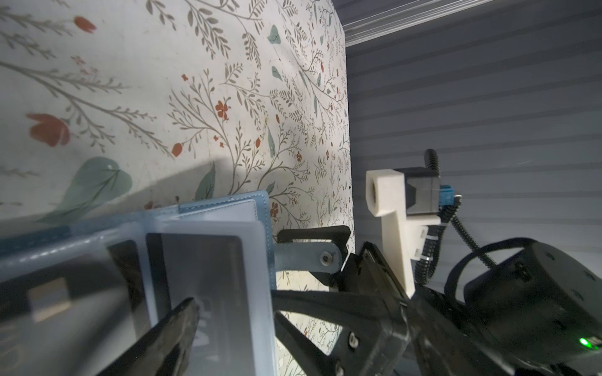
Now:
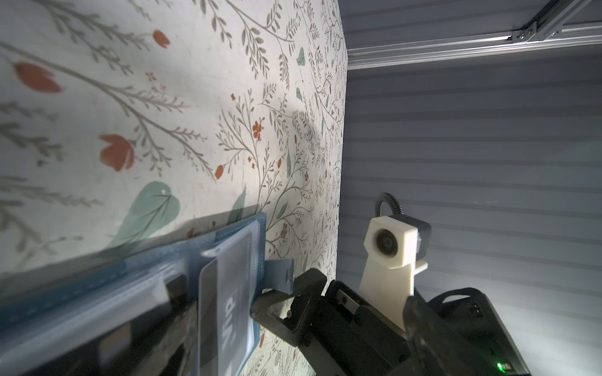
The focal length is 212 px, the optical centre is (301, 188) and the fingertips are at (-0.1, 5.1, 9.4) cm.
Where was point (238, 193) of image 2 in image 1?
[205, 170]
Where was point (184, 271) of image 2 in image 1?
[133, 237]
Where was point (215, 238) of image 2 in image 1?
[179, 212]
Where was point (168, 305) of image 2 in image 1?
[111, 265]
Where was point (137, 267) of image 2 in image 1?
[84, 232]
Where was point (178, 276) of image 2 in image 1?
[123, 241]
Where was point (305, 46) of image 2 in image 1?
[279, 23]
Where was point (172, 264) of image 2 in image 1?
[118, 231]
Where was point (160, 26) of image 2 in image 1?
[82, 12]
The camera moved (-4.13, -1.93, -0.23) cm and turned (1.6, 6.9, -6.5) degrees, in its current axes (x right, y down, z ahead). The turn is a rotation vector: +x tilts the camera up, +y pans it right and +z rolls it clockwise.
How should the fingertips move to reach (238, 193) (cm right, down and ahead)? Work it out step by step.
Same point in image 1: (205, 170)
Lens distortion: small
With the camera's turn undone = (205, 170) rotated by (-1.6, -6.9, 6.5) degrees = (175, 162)
Parallax in x = 175 - 238 = -63 px
Pixels from centre = 175 - 301 = -126 px
Depth = (focal length · move right - pixels from centre · move ahead) / parallax = (212 · (-4.13) - (-126) · (-0.23)) / (-63) = (-875.56 - 28.98) / (-63) = -904.54 / (-63) = 14.4 cm
Right of the camera = (x - centre x) · depth / focal length = (238 - 301) · 14.4 / 212 = -4.3 cm
Down from the camera = (y - centre y) · depth / focal length = (193 - 188) · 14.4 / 212 = 0.3 cm
Offset = (right, down, depth) - fingertips = (-4.3, 0.3, 14.4) - (-0.1, 5.1, 9.4) = (-4.2, -4.8, 5.0) cm
Between the fingers? no
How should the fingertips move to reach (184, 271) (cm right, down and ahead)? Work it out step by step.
Same point in image 1: (133, 237)
Lens distortion: small
With the camera's turn undone = (133, 237) rotated by (-1.6, -6.9, 6.5) degrees = (80, 226)
Parallax in x = 80 - 184 = -104 px
Pixels from centre = 80 - 301 = -221 px
Depth = (focal length · move right - pixels from centre · move ahead) / parallax = (212 · (-4.13) - (-221) · (-0.23)) / (-104) = (-875.56 - 50.83) / (-104) = -926.39 / (-104) = 8.9 cm
Right of the camera ≈ -4.9 cm
Down from the camera ≈ 3.3 cm
Offset = (right, down, depth) - fingertips = (-4.9, 3.3, 8.9) - (-0.1, 5.1, 9.4) = (-4.8, -1.8, -0.5) cm
Between the fingers? no
